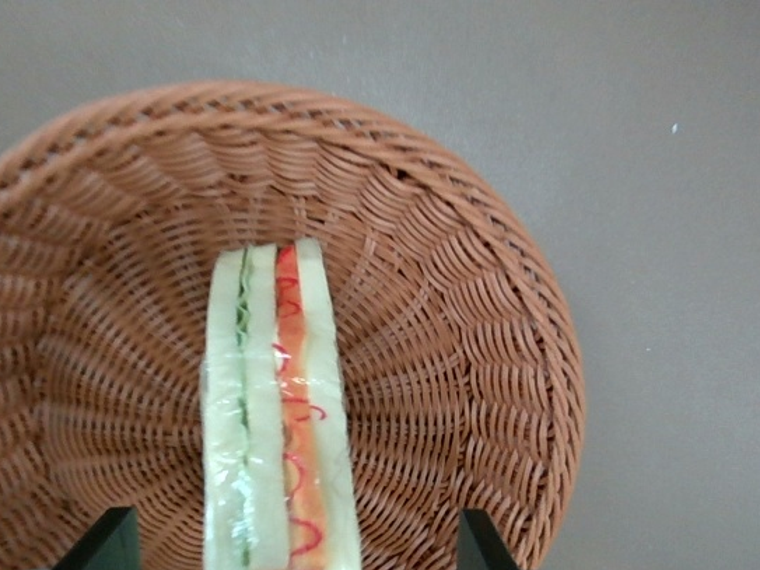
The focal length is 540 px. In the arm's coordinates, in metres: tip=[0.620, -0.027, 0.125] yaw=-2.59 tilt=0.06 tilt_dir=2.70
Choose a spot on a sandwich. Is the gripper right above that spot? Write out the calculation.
Sandwich: pixel (276, 448)
Going straight down, the gripper lands at: (303, 500)
Error right in the picture ≈ -0.009 m
Error up in the picture ≈ 0.012 m
Picture right, in the arm's axes = (cos(yaw), sin(yaw)) = (cos(-2.59), sin(-2.59)) = (-0.852, -0.524)
Picture up, in the arm's axes = (-sin(yaw), cos(yaw)) = (0.524, -0.852)
Move = error right × picture right + error up × picture up = -0.009 × (-0.852, -0.524) + 0.012 × (0.524, -0.852) = (0.014, -0.006) m
New position = tip + move = (0.620, -0.027) + (0.014, -0.006) = (0.634, -0.033) m
Length of the move = √(0.014² + (-0.006)²) = 0.015 m
Lined up (within 0.02 m)? 0.015 < 0.02, so yes
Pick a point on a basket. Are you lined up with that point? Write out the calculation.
Basket: pixel (60, 280)
Going straight down, the gripper lands at: (303, 500)
Error right in the picture ≈ -0.115 m
Error up in the picture ≈ 0.061 m
Picture right, in the arm's axes = (cos(yaw), sin(yaw)) = (cos(-2.59), sin(-2.59)) = (-0.852, -0.524)
Picture up, in the arm's axes = (-sin(yaw), cos(yaw)) = (0.524, -0.852)
Move = error right × picture right + error up × picture up = -0.115 × (-0.852, -0.524) + 0.061 × (0.524, -0.852) = (0.130, 0.008) m
New position = tip + move = (0.620, -0.027) + (0.130, 0.008) = (0.750, -0.019) m
Length of the move = √(0.130² + 0.008²) = 0.130 m
Lined up (within 0.02 m)? 0.130 ≥ 0.02, so no
